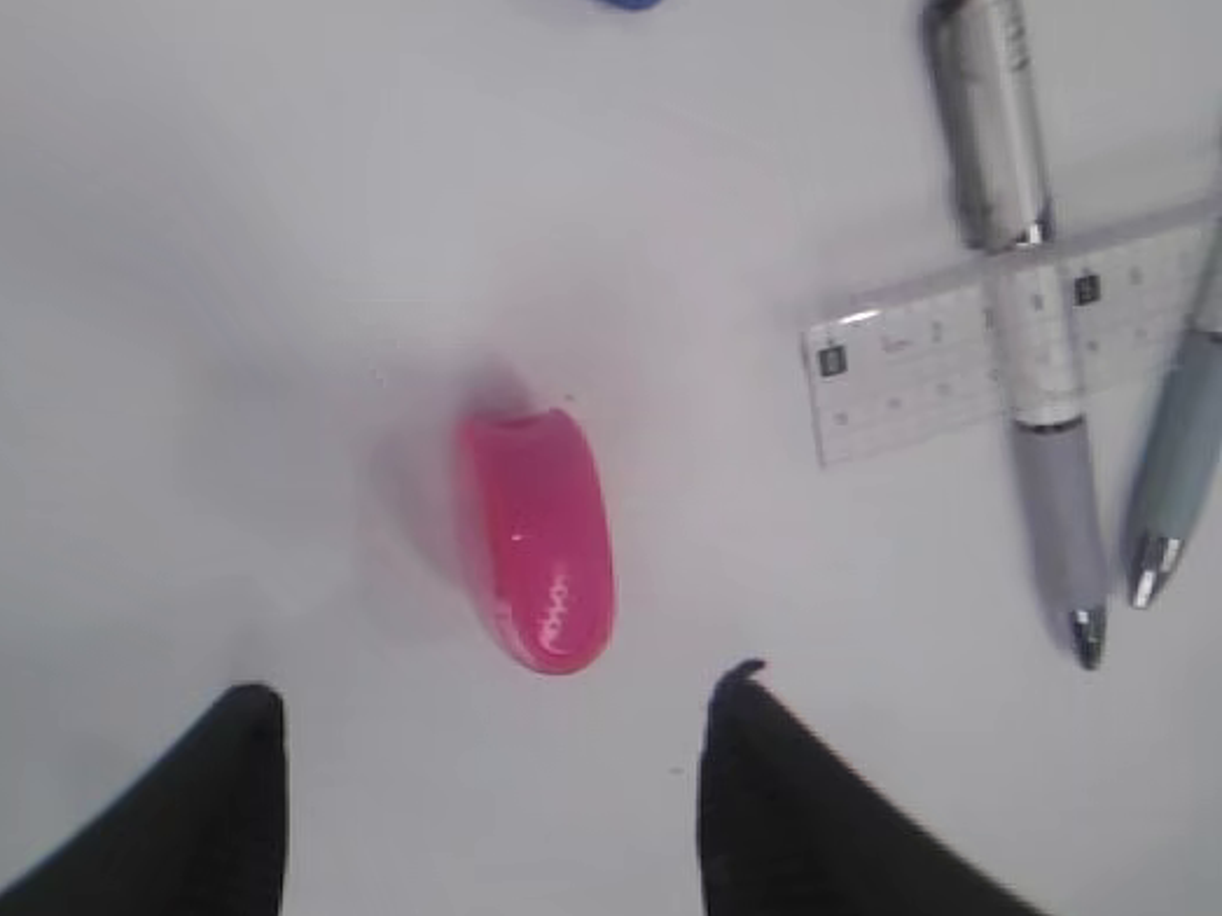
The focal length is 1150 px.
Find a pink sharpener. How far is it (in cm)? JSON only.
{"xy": [538, 564], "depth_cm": 16.8}
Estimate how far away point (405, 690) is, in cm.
20.8
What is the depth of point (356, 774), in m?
0.210
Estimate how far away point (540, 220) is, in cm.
19.2
